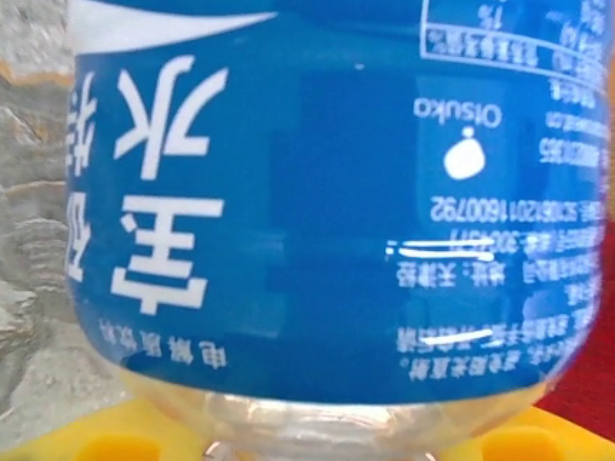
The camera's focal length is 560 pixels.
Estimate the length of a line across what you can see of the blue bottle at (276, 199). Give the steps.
True size ≈ 6.6 cm
Edges: (67, 199), (604, 199)
Size in pixels = 604 - 67 = 537 px
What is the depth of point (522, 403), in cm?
6.1
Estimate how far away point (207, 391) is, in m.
0.06
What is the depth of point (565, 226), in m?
0.06
